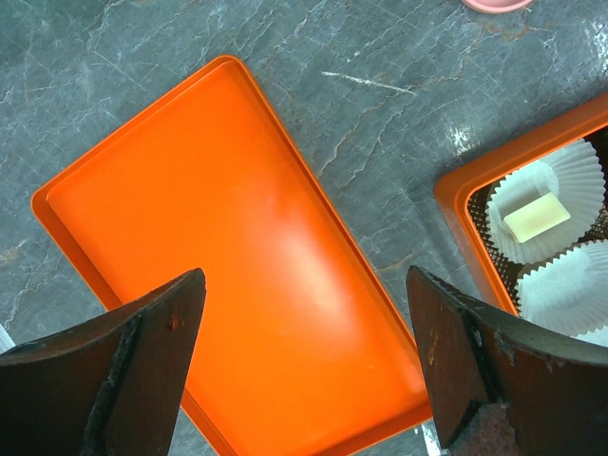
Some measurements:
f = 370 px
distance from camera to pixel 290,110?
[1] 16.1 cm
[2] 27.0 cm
[2] 27.0 cm
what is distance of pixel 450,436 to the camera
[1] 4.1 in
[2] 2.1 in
[1] 4.1 in
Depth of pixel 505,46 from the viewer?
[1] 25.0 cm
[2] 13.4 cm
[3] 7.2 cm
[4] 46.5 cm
[1] 25.0 cm
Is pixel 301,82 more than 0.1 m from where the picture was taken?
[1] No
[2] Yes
[2] Yes
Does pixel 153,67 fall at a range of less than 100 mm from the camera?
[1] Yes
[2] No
[2] No
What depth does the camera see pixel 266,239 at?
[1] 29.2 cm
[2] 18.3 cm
[1] 29.2 cm
